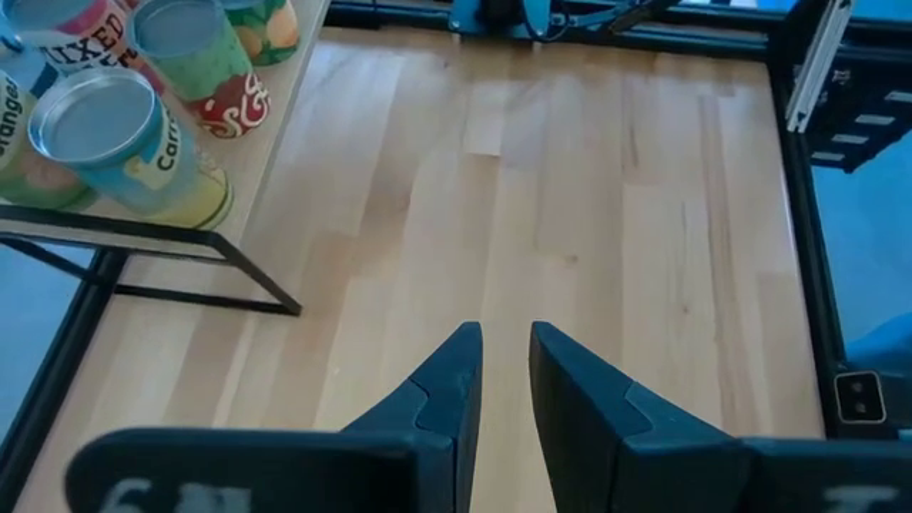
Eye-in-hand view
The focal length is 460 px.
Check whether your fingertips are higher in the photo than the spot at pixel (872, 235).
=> no
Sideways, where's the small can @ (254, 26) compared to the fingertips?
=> left 17.5cm
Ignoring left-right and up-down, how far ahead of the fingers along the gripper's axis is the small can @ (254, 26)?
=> roughly 30.7cm
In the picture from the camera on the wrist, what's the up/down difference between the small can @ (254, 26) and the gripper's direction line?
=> up 10.7cm
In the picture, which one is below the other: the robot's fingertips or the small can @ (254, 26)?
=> the robot's fingertips
